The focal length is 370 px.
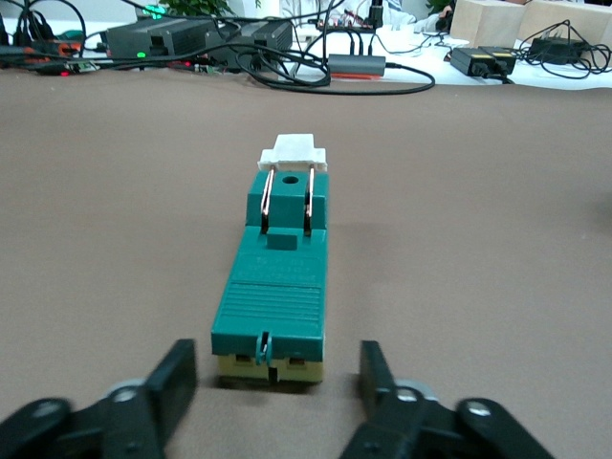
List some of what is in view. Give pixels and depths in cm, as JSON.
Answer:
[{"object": "switch", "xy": [278, 277], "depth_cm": 16.2}]

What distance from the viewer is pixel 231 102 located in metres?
0.473

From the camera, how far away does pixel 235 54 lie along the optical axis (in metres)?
0.596

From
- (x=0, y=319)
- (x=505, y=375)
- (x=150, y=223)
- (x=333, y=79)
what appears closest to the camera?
(x=505, y=375)

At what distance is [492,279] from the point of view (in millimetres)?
208

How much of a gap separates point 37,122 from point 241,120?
0.726 ft

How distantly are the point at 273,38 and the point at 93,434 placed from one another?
0.638m

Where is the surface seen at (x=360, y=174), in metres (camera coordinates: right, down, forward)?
(0.043, -0.050, 0.313)

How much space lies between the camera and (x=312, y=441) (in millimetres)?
134

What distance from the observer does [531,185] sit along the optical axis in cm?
30.1

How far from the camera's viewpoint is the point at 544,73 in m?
0.648

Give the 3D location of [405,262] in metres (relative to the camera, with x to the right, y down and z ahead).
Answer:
(0.057, 0.017, 0.220)

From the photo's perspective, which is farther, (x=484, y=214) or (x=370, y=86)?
(x=370, y=86)

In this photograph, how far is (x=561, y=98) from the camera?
1.696 ft

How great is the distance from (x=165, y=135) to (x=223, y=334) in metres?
0.298

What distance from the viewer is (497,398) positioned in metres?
0.150

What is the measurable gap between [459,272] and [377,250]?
49mm

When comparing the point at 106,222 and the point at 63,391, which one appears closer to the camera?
the point at 63,391
